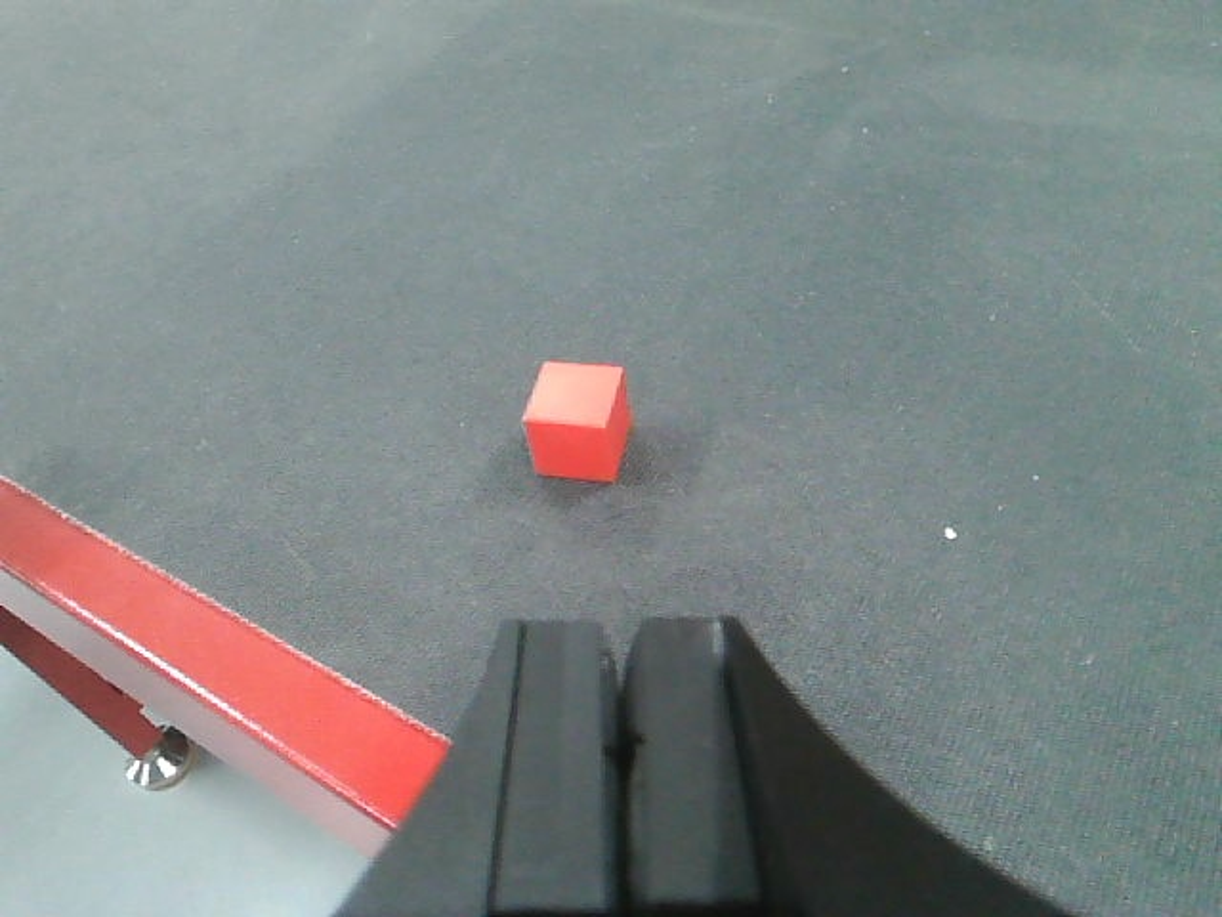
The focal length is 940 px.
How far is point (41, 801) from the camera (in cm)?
116.8
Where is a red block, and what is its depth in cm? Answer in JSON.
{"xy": [579, 415], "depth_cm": 36.7}
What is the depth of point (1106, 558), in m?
0.338
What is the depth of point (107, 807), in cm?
116.4
